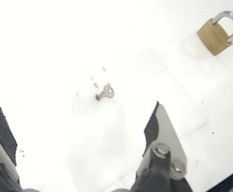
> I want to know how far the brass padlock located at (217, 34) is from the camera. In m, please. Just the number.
0.239
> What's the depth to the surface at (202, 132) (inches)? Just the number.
9.7
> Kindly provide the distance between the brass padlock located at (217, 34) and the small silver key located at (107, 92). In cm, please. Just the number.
16.7
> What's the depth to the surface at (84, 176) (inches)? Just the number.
9.0
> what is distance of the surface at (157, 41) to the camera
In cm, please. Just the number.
26.7
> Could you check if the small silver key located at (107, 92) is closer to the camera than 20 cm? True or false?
false
